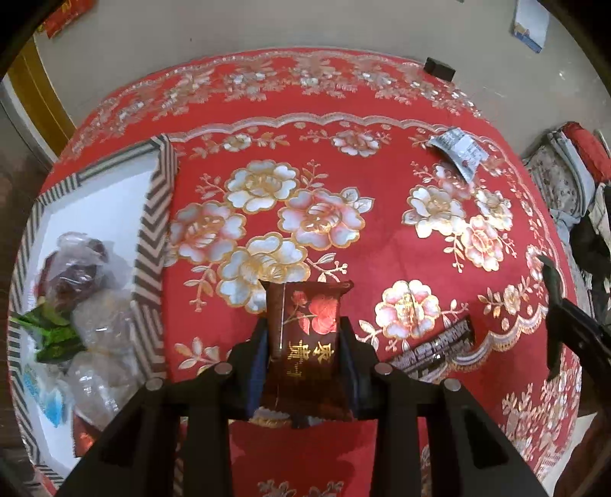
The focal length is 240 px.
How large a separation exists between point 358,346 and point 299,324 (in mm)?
29

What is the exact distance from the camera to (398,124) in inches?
9.08

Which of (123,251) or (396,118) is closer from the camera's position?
(123,251)

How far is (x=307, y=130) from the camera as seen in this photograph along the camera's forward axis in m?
0.214

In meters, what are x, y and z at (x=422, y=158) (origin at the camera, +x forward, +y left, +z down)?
(0.209, -0.128, -0.111)

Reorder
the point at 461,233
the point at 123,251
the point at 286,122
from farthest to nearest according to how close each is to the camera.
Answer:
1. the point at 286,122
2. the point at 461,233
3. the point at 123,251

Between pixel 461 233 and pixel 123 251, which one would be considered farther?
pixel 461 233

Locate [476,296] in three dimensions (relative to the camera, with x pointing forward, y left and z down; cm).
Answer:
(15.5, -14.5, 2.7)

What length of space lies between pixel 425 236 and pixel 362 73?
12.47 inches

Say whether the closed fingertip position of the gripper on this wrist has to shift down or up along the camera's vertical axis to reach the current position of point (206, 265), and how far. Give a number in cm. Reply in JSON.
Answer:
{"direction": "up", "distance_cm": 3.3}

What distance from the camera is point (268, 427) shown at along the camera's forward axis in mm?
119

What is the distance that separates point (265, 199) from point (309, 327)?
0.113 m

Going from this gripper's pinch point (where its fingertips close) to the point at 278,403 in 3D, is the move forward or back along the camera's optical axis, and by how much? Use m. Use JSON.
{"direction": "back", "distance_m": 0.033}

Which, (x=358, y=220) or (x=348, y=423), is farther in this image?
(x=358, y=220)

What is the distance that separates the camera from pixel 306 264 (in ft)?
0.524

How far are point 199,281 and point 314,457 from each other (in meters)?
0.142

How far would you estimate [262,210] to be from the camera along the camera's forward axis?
175 millimetres

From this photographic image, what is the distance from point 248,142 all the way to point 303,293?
0.171 metres

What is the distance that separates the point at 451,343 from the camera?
0.133 meters

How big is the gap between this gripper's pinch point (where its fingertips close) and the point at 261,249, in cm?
6.1

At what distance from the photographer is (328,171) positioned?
19.2 centimetres

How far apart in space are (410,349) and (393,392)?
3.36 inches

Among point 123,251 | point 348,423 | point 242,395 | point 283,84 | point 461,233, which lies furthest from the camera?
point 283,84

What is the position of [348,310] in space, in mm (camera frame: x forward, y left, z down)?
(149, -30, 31)

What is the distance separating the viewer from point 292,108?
23.0cm

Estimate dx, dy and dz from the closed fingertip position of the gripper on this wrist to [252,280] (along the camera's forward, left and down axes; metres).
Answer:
(0.023, 0.033, -0.024)

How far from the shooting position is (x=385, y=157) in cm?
20.4
